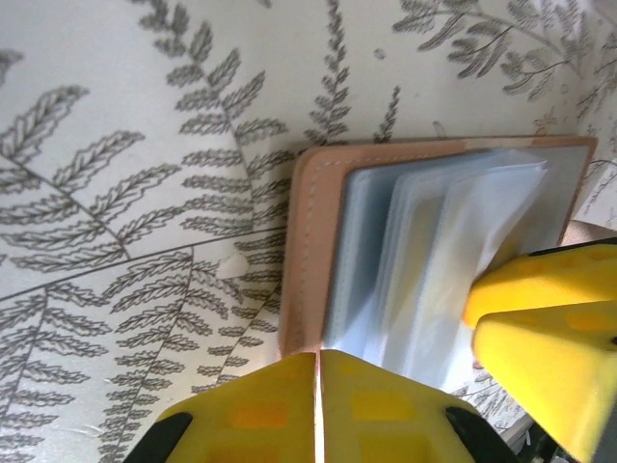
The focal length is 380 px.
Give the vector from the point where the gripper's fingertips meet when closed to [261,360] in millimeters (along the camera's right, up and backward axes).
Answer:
(-15, 1, -3)

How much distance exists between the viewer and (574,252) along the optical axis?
0.475 feet

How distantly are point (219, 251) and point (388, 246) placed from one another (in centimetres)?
4.3

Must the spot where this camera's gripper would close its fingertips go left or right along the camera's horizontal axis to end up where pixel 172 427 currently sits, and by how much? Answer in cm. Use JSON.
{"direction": "left", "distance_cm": 2.4}

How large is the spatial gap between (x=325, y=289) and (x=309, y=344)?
16 mm

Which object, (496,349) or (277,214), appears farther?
(496,349)

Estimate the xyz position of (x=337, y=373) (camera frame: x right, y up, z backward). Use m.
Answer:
(0.005, -0.029, -0.077)

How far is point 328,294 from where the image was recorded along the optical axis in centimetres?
9.4

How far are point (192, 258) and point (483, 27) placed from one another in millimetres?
98

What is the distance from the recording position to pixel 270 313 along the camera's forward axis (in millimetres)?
92

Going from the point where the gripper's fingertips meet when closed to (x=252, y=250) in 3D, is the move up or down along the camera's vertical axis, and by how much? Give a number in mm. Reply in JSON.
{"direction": "up", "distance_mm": 30}

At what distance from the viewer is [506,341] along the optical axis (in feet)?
0.366

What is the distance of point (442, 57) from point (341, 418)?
0.088m

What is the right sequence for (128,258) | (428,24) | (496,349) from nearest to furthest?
(128,258)
(428,24)
(496,349)

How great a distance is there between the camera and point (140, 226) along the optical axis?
0.216ft

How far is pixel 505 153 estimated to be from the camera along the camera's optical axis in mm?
121

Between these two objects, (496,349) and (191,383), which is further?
(496,349)

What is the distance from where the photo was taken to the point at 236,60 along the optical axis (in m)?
0.066

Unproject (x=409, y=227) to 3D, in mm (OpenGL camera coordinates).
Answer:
(25, 1, -96)

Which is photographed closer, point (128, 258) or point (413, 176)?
point (128, 258)

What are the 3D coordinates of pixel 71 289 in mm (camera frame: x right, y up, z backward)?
(-41, -10, -63)

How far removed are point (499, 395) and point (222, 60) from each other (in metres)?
0.261

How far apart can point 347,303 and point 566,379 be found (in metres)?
0.061

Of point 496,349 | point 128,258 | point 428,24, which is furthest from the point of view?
point 496,349

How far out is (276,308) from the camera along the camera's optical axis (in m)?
0.093

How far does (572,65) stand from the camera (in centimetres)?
14.0

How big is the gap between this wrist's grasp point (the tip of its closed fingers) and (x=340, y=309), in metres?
0.016
